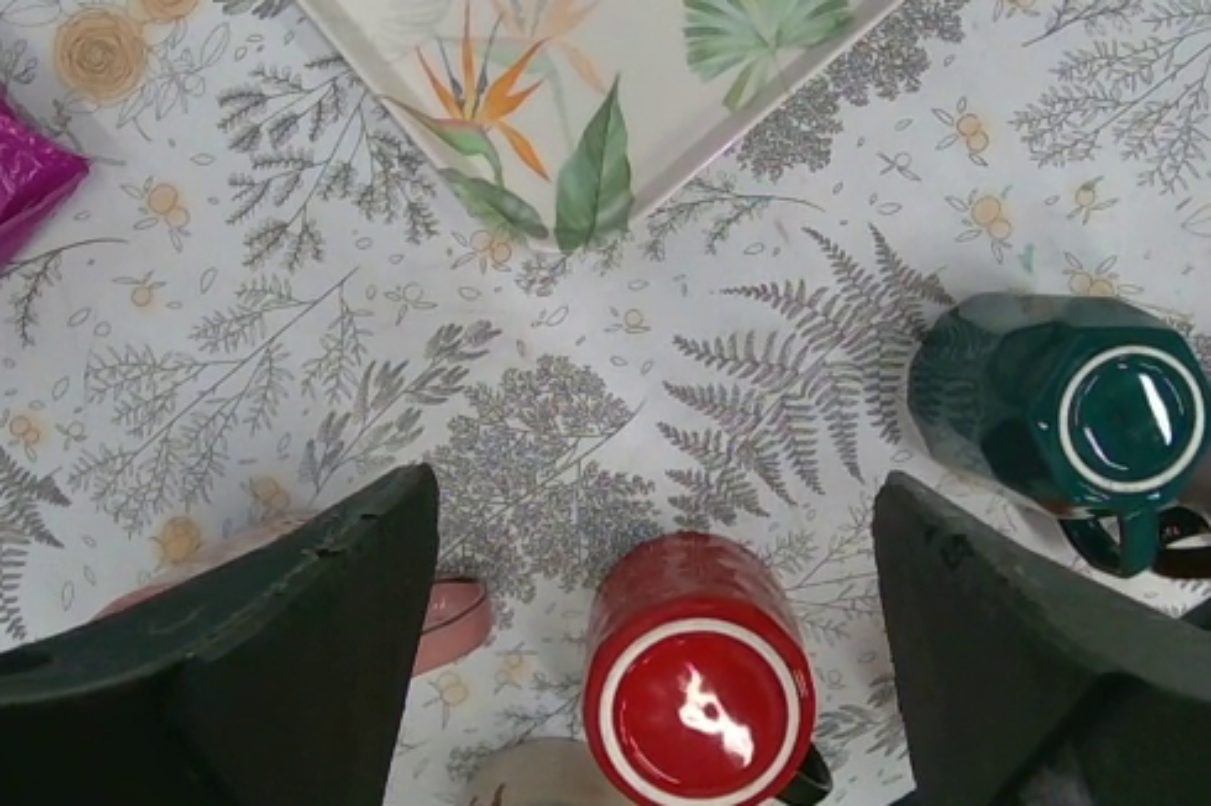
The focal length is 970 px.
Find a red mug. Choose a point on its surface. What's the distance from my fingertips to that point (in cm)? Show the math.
Where the fingertips would meet: at (648, 490), depth ≈ 14.9 cm
Red mug: at (698, 708), depth ≈ 33.3 cm
Forward = object depth − fingertip depth = 33.3 − 14.9 = 18.4 cm
Right of the fingertips ≈ 1.5 cm
Down from the fingertips ≈ 10.0 cm
Total distance = √(forward² + right² + down²) = √(18.4² + 1.5² + 10.0²) = 21.0 cm
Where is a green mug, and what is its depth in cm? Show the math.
Position in the image: (1078, 404)
Edge pixels: (1019, 496), (1143, 312)
Apparent span = √((1143 − 1019)² + (496 − 312)²) = 222 px
Physical span ≈ 7.2 cm
Distance = focal length × physical span ÷ apparent span = 970 × 7.2 ÷ 222 = 31.5 cm
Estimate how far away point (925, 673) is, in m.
0.119
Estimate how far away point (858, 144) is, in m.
0.407
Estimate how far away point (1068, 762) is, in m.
0.078
